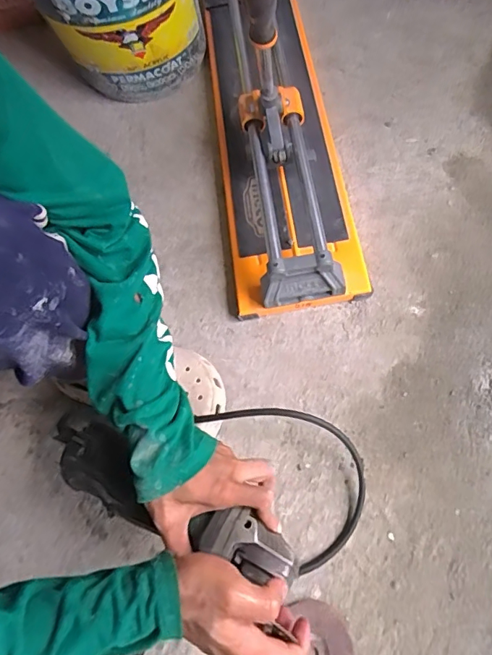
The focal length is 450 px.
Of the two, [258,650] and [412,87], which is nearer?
[258,650]

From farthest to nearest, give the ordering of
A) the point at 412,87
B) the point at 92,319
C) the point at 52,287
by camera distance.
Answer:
the point at 412,87 > the point at 92,319 > the point at 52,287

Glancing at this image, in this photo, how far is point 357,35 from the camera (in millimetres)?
832

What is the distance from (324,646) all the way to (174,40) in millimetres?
896

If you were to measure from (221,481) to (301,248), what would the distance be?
359 millimetres

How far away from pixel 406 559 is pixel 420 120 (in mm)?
686

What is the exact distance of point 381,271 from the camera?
691mm

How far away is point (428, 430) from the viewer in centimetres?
62.4

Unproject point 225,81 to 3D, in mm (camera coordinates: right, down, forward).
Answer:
(-39, -468, 805)

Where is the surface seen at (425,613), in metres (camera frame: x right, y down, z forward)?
(0.214, 0.325, 0.573)

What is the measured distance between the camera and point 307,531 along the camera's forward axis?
616 mm

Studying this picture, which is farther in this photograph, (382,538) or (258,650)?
(382,538)

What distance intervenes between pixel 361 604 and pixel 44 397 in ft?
1.620

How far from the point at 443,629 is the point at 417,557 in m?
0.073

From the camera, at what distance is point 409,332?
659 mm

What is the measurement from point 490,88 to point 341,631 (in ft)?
2.944

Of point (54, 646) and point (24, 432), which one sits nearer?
point (54, 646)

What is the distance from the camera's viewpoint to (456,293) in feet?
2.169

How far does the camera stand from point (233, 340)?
695mm

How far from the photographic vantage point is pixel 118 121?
0.856 meters

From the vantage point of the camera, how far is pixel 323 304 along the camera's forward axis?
684 mm

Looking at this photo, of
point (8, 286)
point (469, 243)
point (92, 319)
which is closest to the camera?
point (8, 286)

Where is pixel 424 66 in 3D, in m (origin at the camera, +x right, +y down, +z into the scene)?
(0.349, -0.512, 0.779)
